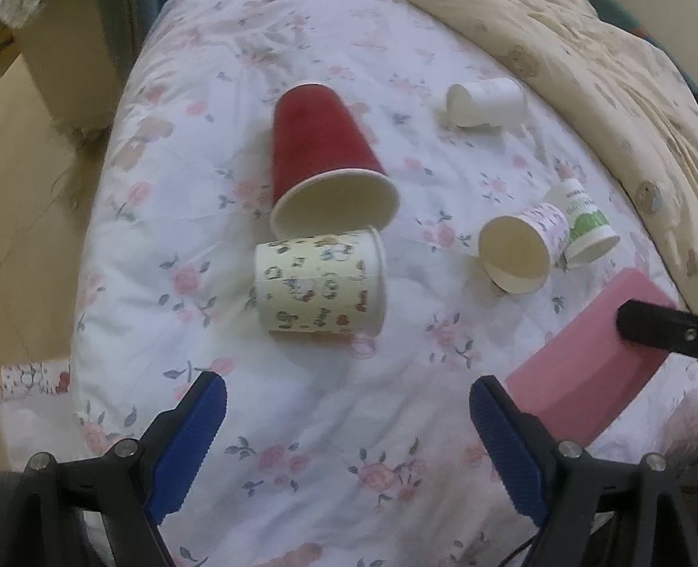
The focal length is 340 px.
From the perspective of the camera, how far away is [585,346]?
0.420 feet

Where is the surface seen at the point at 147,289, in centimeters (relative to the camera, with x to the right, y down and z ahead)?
(-13.3, 0.3, 19.9)

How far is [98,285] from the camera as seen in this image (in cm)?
18.6

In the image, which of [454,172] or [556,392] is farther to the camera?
[454,172]

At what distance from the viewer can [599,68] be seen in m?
0.446

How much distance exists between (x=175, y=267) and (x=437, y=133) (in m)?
0.290

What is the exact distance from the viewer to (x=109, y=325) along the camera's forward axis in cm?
17.9

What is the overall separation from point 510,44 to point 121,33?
57.0 cm

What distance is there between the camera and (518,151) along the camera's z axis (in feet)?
1.212

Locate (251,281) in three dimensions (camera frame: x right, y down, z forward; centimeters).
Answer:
(-6.7, -0.1, 23.0)

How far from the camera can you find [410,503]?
192mm

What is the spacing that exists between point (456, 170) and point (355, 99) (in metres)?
0.128

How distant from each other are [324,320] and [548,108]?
19.26 inches

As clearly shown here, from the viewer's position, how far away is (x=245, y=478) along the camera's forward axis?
0.560 feet

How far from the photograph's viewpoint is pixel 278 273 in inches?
7.12

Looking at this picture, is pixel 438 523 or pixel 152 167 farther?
pixel 152 167

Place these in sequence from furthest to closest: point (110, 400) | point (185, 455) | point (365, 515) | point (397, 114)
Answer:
1. point (397, 114)
2. point (365, 515)
3. point (110, 400)
4. point (185, 455)

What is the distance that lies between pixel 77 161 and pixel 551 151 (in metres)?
1.100

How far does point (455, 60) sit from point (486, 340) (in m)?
0.410

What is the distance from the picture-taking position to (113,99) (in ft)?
1.910

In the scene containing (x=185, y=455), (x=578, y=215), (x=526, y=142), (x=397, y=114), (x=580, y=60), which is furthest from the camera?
(x=580, y=60)

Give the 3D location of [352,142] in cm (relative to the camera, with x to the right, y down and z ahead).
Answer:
(0.2, -8.9, 20.4)

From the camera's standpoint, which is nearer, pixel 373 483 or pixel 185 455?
pixel 185 455
